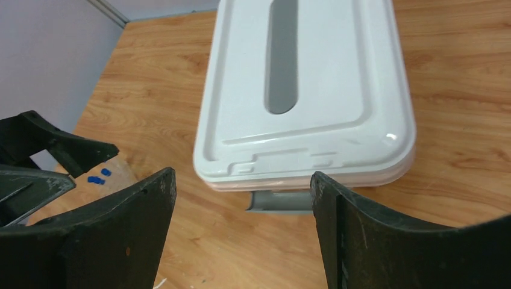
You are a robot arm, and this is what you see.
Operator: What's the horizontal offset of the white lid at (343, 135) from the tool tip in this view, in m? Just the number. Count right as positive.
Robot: +0.08
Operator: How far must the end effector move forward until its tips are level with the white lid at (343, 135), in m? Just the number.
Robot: 0.06
